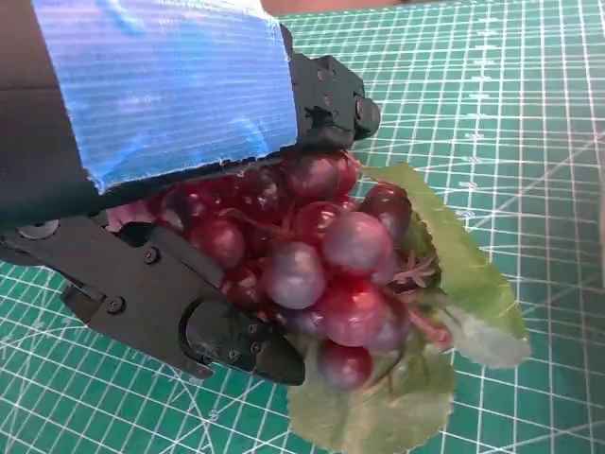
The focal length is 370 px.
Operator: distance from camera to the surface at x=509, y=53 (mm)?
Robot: Approximately 220 mm
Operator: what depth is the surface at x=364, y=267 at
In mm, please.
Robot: Approximately 99 mm
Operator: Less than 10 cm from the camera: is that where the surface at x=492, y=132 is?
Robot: No
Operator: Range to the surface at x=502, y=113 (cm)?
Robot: Approximately 19.3 cm
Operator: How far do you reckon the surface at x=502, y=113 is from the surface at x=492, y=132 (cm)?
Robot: Approximately 1.7 cm
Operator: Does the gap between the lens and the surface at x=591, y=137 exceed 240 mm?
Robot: No
